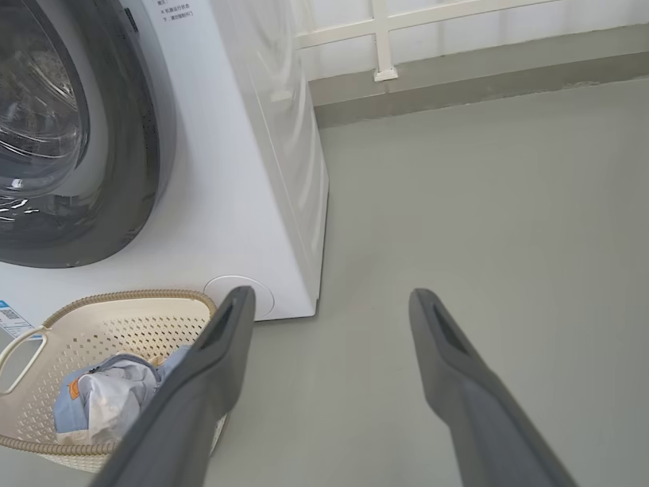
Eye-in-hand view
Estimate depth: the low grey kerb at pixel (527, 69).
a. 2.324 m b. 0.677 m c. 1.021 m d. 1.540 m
c.
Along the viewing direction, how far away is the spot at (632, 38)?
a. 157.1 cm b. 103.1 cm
b.
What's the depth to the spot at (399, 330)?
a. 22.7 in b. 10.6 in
a.
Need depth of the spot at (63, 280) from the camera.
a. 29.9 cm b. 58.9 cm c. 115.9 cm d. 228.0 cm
b.
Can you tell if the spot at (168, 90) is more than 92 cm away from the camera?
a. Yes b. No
b.
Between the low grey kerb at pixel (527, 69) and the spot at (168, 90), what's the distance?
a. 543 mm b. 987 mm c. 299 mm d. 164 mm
b.
